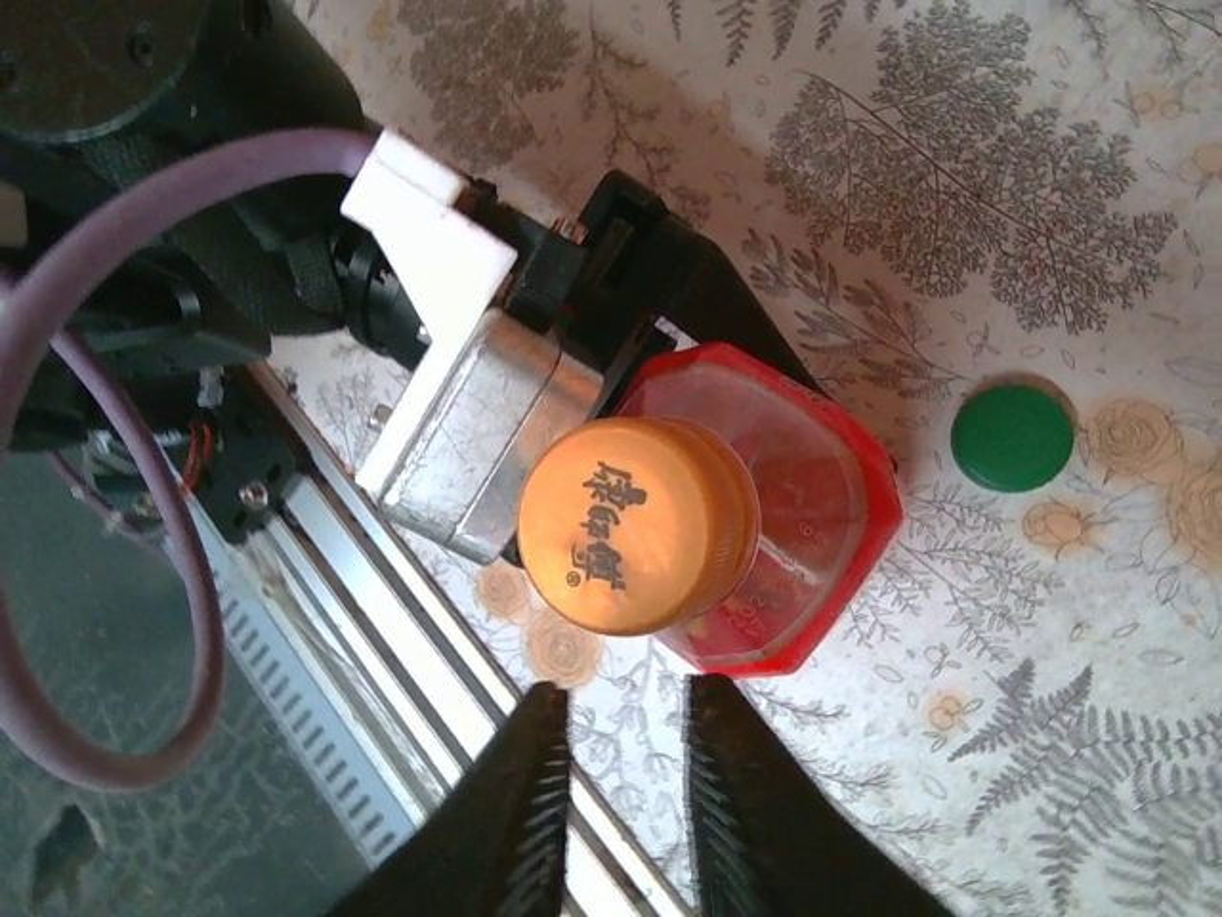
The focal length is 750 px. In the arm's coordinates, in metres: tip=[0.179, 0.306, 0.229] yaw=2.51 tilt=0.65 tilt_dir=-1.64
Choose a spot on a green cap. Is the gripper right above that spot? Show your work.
Green cap: at (1012, 436)
Spot straight below the gripper: (722, 651)
Error right in the picture ≈ 0.068 m
Error up in the picture ≈ 0.053 m
Picture right, in the arm's axes = (cos(yaw), sin(yaw)) = (cos(2.51), sin(2.51)) = (-0.807, 0.590)
Picture up, in the arm's axes = (-sin(yaw), cos(yaw)) = (-0.590, -0.807)
Move = error right · picture right + error up · picture up = 0.068 · (-0.807, 0.590) + 0.053 · (-0.590, -0.807) = (-0.086, -0.003) m
Goal = tip + move = (0.179, 0.306) + (-0.086, -0.003) = (0.093, 0.303) m
Length of the move = √((-0.086)² + (-0.003)²) = 0.086 m
Lined up (within 0.02 m)? 0.086 ≥ 0.02, so no
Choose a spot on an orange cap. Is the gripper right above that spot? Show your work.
Orange cap: at (634, 526)
Spot straight below the gripper: (722, 651)
Error right in the picture ≈ 0.003 m
Error up in the picture ≈ 0.025 m
Picture right, in the arm's axes = (cos(yaw), sin(yaw)) = (cos(2.51), sin(2.51)) = (-0.807, 0.590)
Picture up, in the arm's axes = (-sin(yaw), cos(yaw)) = (-0.590, -0.807)
Move = error right · picture right + error up · picture up = 0.003 · (-0.807, 0.590) + 0.025 · (-0.590, -0.807) = (-0.017, -0.018) m
Goal = tip + move = (0.179, 0.306) + (-0.017, -0.018) = (0.162, 0.288) m
Length of the move = √((-0.017)² + (-0.018)²) = 0.025 m
Lined up (within 0.02 m)? 0.025 ≥ 0.02, so no
